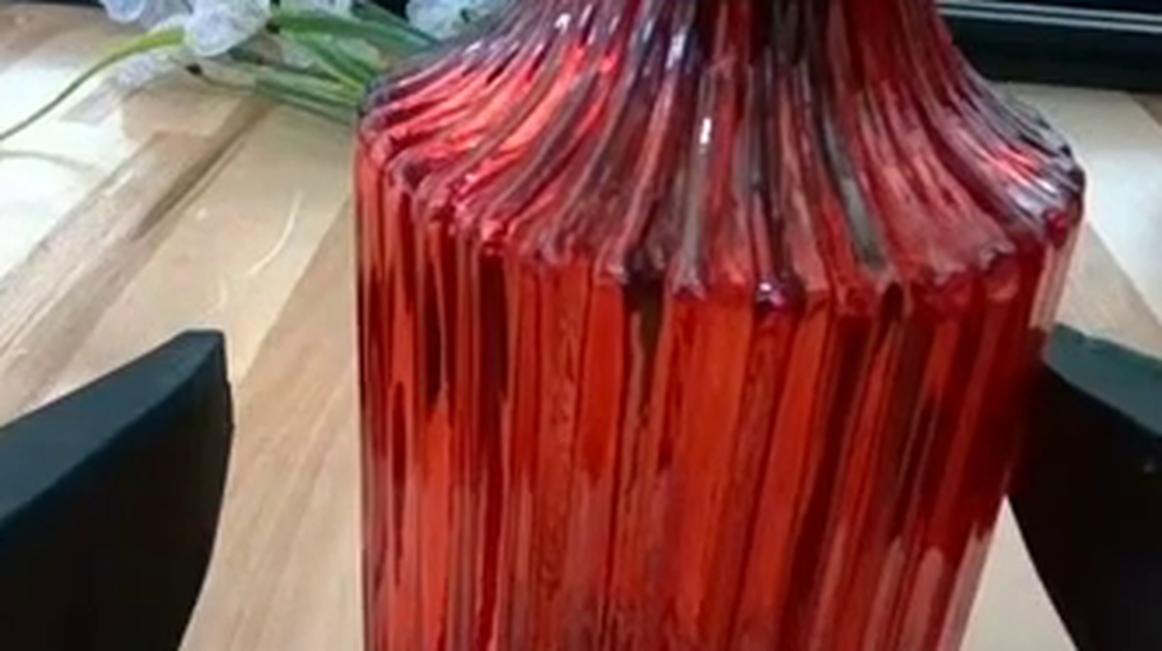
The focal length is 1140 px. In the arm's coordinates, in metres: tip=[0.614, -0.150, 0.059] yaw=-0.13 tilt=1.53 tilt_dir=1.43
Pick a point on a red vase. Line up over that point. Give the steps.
Red vase: at (719, 218)
Where the gripper would land: below the picture
Gap right in the picture ≈ 0.001 m
Gap up in the picture ≈ -0.028 m, after correcting for the viewing angle (in raw pixels, the point is above the landing spot)
Picture right, in the arm's axes = (cos(yaw), sin(yaw)) = (cos(-0.13), sin(-0.13)) = (0.992, -0.130)
Picture up, in the arm's axes = (-sin(yaw), cos(yaw)) = (0.130, 0.992)
Move = gap right × picture right + gap up × picture up = 0.001 × (0.992, -0.130) + (-0.028) × (0.130, 0.992) = (-0.003, -0.028) m
New position = tip + move = (0.614, -0.150) + (-0.003, -0.028) = (0.611, -0.178) m
Length of the move = √((-0.003)² + (-0.028)²) = 0.028 m
Lined up before moving (within 0.02 m)? 0.028 ≥ 0.02, so no
